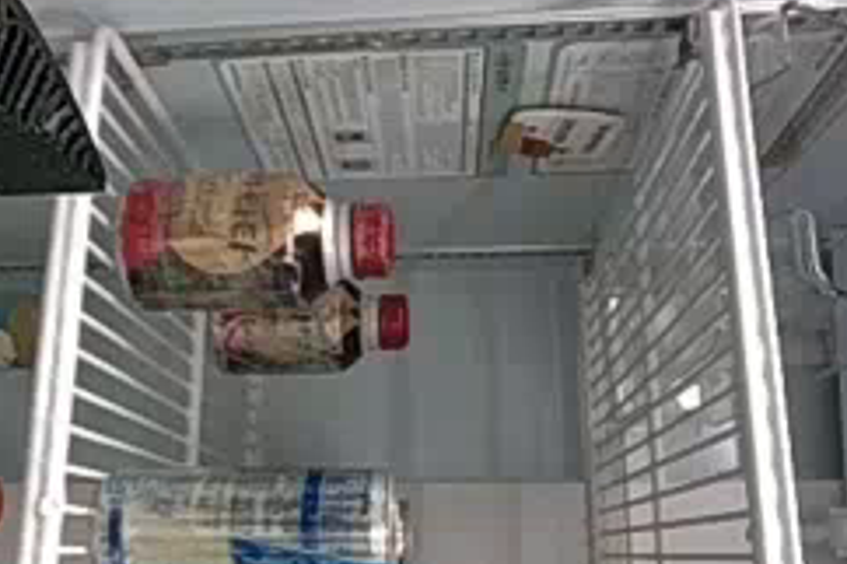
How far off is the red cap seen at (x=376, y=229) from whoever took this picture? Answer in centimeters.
35.6 cm.
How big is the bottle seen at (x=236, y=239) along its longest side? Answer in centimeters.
12.7 cm.
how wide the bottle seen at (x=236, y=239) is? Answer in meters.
0.063 m.
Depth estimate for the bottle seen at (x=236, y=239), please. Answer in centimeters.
35.0 cm.
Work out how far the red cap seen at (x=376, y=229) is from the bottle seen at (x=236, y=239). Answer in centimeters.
6.5 cm.
